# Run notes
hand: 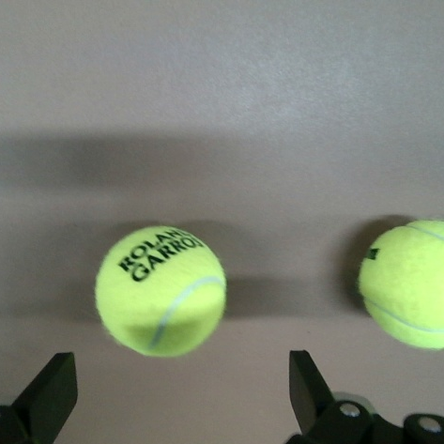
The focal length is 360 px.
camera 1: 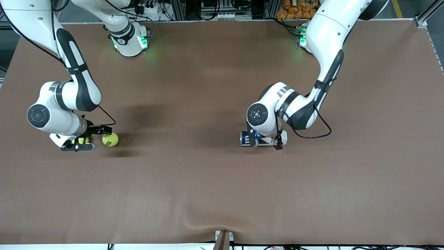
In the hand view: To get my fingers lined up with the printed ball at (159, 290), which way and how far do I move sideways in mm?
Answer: Estimate: 10 mm to the left.
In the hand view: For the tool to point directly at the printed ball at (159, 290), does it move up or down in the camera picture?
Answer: Up, in the image.
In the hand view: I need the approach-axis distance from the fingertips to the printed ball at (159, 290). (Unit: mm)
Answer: The printed ball at (159, 290): 5 mm.
